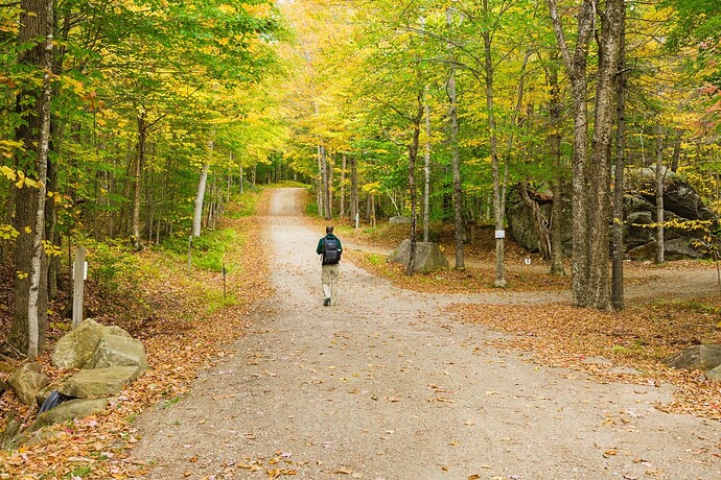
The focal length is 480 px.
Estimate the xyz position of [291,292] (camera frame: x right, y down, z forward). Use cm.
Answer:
(-223, 169, 1539)

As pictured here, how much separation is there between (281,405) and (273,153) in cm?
5049

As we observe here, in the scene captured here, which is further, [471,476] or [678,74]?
[678,74]

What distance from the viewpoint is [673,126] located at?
53.6 ft

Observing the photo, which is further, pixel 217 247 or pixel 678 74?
pixel 217 247

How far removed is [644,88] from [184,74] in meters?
13.7

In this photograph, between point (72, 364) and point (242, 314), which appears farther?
point (242, 314)

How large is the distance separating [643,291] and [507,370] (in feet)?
37.7

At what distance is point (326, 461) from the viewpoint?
4496 millimetres

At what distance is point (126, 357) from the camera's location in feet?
23.6

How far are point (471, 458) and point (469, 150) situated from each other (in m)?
18.3

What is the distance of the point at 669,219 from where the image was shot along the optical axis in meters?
23.3

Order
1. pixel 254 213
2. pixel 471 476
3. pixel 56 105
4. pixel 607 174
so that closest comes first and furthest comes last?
pixel 471 476
pixel 56 105
pixel 607 174
pixel 254 213

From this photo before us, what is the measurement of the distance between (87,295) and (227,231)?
17.7m

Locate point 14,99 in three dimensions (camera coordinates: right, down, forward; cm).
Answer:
(-542, -220, 750)

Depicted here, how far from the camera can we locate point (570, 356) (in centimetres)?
834

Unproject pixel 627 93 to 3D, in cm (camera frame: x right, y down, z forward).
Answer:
(756, -415, 1357)

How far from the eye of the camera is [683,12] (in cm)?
1128

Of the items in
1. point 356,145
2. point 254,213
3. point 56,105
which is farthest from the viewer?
point 254,213

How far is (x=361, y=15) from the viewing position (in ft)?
53.4

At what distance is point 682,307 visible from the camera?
42.0 ft

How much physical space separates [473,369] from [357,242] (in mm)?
20604

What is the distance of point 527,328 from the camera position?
34.9 feet
